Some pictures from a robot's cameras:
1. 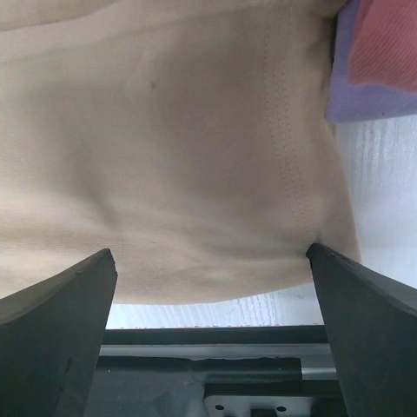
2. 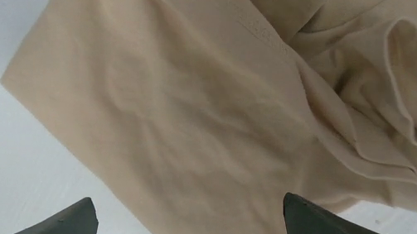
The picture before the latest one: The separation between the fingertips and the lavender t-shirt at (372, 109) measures 84 mm.
